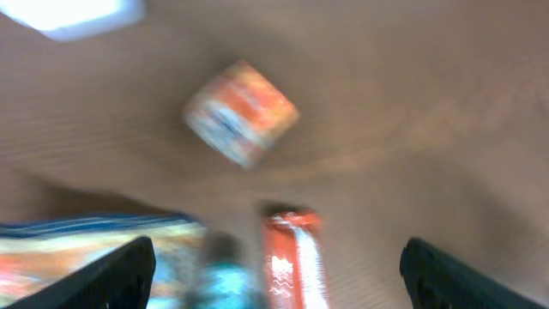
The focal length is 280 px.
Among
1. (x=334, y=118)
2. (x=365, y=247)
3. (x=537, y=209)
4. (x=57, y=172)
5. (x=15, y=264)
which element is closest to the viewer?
(x=15, y=264)

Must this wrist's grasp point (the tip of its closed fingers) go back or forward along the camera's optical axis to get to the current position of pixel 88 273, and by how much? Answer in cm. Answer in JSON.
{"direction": "back", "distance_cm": 2.7}

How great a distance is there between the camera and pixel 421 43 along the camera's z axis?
325mm

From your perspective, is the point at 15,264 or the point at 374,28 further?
the point at 374,28

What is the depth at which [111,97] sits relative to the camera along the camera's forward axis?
228 millimetres

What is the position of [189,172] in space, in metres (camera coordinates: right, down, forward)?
(-0.072, 0.014, 0.230)

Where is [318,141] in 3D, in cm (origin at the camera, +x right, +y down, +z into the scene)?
(4.0, -1.3, 26.4)

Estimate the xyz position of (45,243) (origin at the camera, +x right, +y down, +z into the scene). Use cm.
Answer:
(-13.7, 5.2, 16.4)

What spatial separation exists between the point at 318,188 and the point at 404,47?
198 mm

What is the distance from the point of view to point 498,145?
318mm

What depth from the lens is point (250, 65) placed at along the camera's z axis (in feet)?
0.868

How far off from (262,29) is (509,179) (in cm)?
31.7

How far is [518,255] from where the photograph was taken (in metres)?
0.290

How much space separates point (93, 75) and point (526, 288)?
1.505ft

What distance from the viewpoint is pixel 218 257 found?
221 mm

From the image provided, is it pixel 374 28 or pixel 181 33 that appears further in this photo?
pixel 374 28

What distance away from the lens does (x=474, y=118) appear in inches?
12.52

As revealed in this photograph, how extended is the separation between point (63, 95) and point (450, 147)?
370 millimetres

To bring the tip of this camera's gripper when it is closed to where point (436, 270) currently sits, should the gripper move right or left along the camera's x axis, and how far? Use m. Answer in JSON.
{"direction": "right", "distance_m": 0.044}

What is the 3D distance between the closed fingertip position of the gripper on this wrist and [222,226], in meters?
0.140

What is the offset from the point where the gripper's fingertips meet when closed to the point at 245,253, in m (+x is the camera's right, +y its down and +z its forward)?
(-0.024, 0.046, 0.131)

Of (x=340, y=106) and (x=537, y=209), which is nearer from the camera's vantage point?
(x=340, y=106)

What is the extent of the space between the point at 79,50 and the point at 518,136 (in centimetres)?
46.9

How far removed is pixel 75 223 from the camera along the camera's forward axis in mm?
176

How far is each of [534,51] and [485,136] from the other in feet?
0.554

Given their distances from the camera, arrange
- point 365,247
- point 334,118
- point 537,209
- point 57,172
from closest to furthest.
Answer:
1. point 57,172
2. point 365,247
3. point 334,118
4. point 537,209

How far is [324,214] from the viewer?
0.818ft
